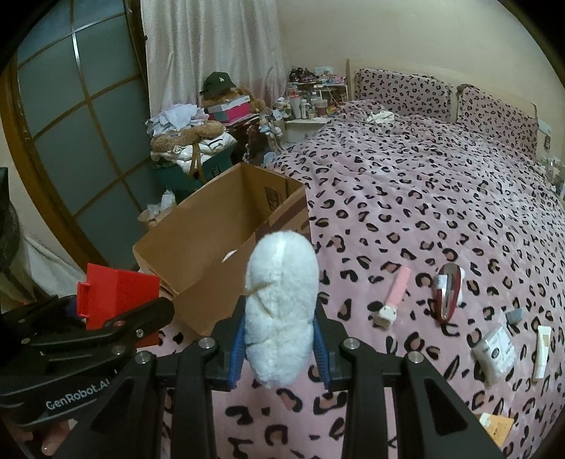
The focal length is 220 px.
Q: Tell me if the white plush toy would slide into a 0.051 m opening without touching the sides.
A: yes
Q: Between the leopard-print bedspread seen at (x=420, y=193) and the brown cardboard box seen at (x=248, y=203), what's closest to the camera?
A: The brown cardboard box is nearer.
